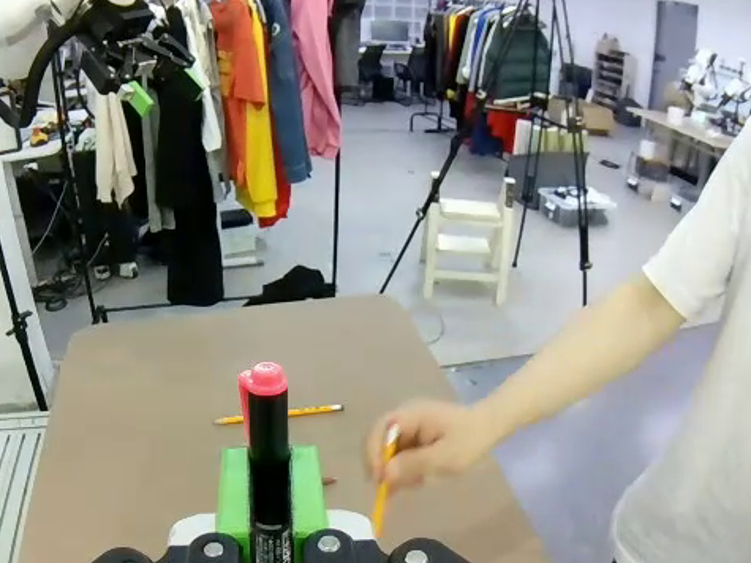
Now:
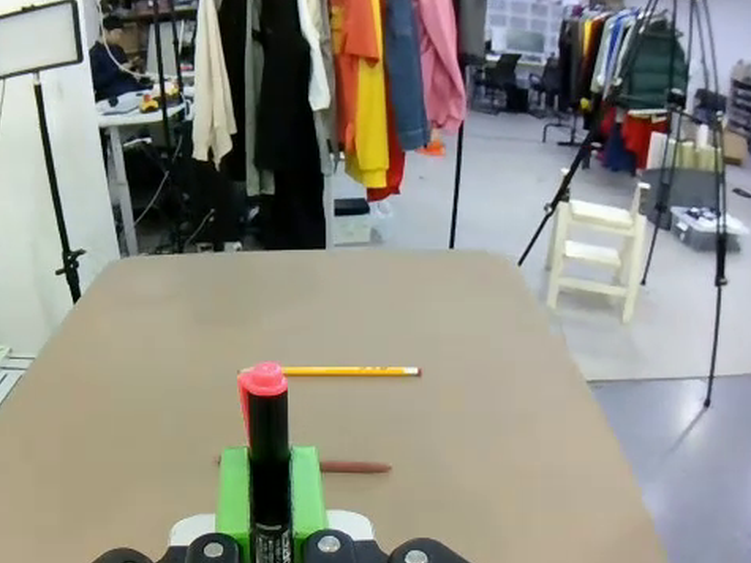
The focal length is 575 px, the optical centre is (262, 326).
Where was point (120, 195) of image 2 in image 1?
[19, 227]
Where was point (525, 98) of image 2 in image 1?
[391, 86]
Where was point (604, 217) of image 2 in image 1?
[473, 212]
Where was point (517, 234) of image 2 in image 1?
[393, 229]
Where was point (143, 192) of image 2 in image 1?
[36, 220]
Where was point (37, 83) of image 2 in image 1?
out of view
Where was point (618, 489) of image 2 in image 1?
[489, 477]
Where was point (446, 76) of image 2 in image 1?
[324, 108]
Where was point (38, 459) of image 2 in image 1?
[86, 512]
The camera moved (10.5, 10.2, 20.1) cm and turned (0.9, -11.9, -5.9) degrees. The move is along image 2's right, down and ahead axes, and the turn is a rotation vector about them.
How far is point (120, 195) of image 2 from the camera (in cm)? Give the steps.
In image 1: (19, 227)
Lens distortion: too large to triangulate
Depth by eye ≈ 305.8 cm
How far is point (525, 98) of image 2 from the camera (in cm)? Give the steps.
In image 1: (391, 86)
Lens distortion: too large to triangulate
Depth by eye ≈ 571.9 cm
